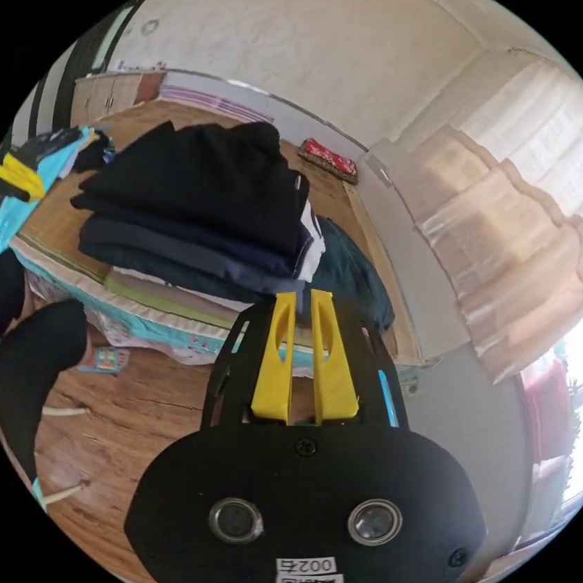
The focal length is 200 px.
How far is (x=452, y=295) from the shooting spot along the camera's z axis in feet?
2.289

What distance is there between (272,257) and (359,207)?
1.387 meters

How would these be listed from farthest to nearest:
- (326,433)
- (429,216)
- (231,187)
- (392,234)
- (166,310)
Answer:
(392,234)
(429,216)
(166,310)
(231,187)
(326,433)

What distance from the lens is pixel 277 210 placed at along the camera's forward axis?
10.27 inches

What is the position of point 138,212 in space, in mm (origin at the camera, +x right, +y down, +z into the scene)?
(-195, -99, 195)

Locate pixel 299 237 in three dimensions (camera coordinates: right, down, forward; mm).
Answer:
(10, -75, 271)

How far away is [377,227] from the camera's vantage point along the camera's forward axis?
124.1cm

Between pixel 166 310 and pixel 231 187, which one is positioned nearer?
pixel 231 187

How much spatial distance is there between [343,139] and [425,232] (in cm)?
151.6

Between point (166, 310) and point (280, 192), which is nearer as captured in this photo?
point (280, 192)

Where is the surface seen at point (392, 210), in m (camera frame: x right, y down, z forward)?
(0.678, -0.559, 1.159)

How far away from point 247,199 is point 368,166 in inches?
74.61

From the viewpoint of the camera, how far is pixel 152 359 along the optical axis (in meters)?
0.797

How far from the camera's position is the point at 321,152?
154.1 cm

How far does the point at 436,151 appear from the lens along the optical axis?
36.59 inches

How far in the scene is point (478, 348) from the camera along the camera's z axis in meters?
0.565

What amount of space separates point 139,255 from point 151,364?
83.3 cm

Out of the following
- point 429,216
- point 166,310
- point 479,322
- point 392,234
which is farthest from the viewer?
point 392,234

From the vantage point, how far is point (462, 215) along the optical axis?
2.293ft

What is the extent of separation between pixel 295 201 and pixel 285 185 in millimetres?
32

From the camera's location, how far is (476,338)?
1.876ft

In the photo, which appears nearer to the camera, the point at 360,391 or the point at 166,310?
the point at 360,391

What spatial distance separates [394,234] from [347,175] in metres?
0.882
